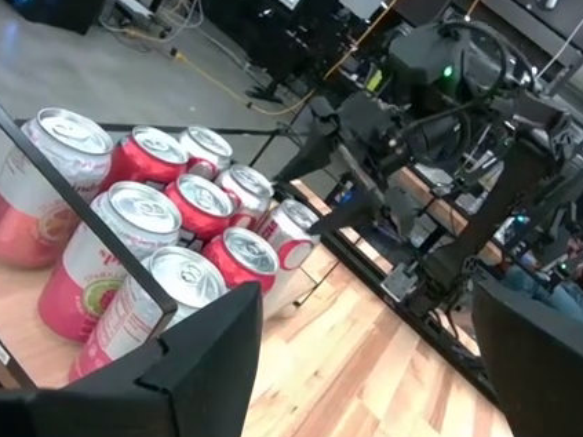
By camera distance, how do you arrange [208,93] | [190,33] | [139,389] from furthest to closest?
[190,33], [208,93], [139,389]

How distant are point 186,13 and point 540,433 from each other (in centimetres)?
468.2

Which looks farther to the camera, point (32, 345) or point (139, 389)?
point (32, 345)

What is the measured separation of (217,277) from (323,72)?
3965 millimetres

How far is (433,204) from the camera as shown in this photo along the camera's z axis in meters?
2.203

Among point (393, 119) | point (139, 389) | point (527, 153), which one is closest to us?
point (139, 389)

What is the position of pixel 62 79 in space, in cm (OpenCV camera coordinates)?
(-122.9, -75.1, 250.5)

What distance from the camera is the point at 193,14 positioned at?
4.344m

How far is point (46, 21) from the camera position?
114.11 inches

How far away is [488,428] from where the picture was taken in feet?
2.407

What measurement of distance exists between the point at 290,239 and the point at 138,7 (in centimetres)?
370.2

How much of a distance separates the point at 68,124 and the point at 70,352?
18.1 centimetres

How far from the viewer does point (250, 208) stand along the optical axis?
47.2cm

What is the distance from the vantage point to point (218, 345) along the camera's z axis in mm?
76

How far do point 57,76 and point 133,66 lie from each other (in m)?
0.806

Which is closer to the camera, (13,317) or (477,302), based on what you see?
(477,302)

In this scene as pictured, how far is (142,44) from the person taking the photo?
370.6 cm

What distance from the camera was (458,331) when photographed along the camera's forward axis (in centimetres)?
92.8

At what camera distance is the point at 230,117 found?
3.620 m

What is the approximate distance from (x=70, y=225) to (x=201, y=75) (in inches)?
153.75

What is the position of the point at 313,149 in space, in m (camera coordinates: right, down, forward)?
(0.027, -0.080, 0.522)

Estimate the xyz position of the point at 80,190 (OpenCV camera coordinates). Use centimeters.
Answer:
(-16.5, -2.2, 36.4)

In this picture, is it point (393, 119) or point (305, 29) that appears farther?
point (305, 29)
